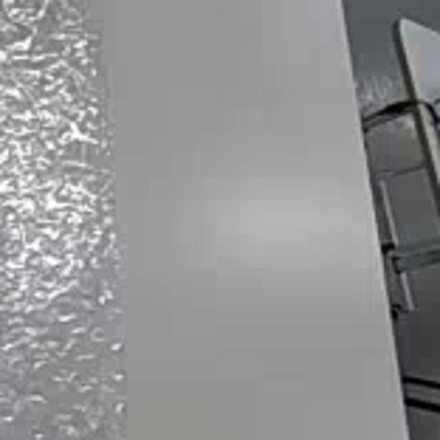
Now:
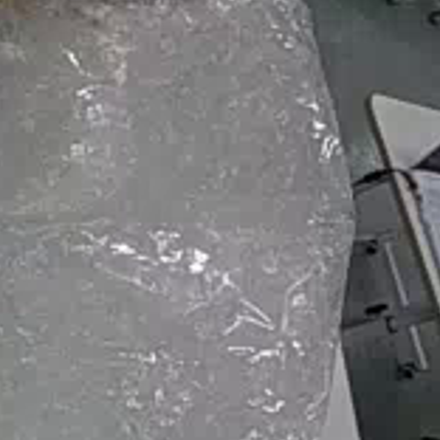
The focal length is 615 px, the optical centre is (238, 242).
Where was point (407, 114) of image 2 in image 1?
[432, 43]
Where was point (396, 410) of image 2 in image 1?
hidden
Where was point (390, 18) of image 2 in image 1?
out of view
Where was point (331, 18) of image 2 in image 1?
out of view
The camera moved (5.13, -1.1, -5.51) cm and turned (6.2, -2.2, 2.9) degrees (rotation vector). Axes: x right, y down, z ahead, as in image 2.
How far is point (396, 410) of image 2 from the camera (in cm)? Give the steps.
In image 1: hidden, so can't triangulate
Depth by eye ≈ 205.8 cm
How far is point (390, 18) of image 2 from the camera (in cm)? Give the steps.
In image 1: out of view, so can't triangulate
Depth by eye ≈ 332.9 cm
